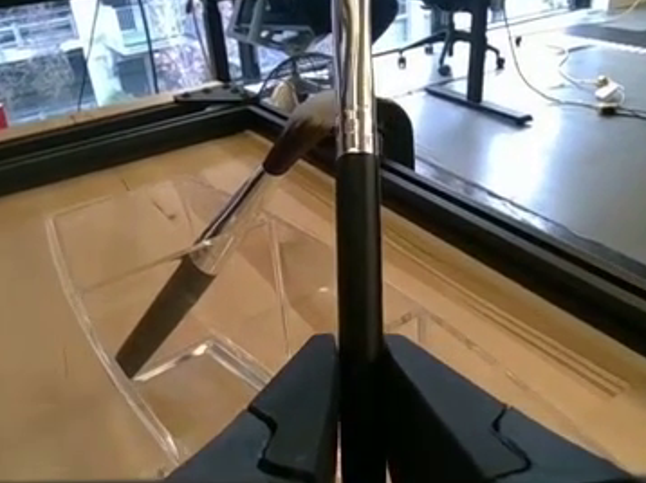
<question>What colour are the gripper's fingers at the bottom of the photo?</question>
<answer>Black</answer>
<question>Euclidean distance, fingertips → the dark slim brush at (352,132)? A rough figure will do.</question>
<answer>4 cm.</answer>
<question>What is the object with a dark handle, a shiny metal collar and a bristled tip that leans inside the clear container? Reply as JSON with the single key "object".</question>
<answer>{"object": "makeup brush"}</answer>
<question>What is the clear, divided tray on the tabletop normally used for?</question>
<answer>Holding and organising small items</answer>
